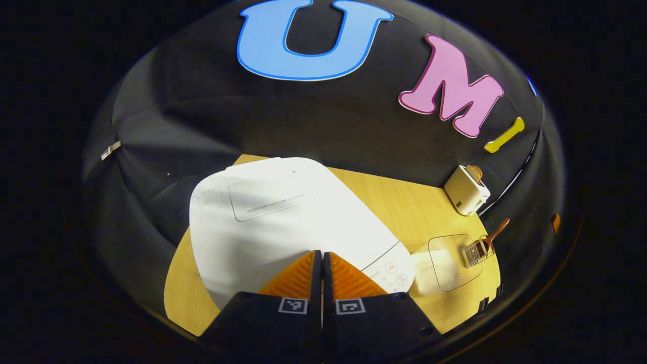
farther from camera: the wooden counter at [404, 207] or the surface at [350, 116]? Answer: The wooden counter at [404, 207] is further away.
What's the camera's distance to the white rice cooker at [283, 222]? I need it in inches. Answer: That's 7.5 inches.
What's the range from the camera to the surface at [296, 197]? I need it in inches. Answer: 8.9 inches from the camera.
What distance is the surface at [405, 189] from the camera at? I need it in inches. Answer: Depth: 23.9 inches.
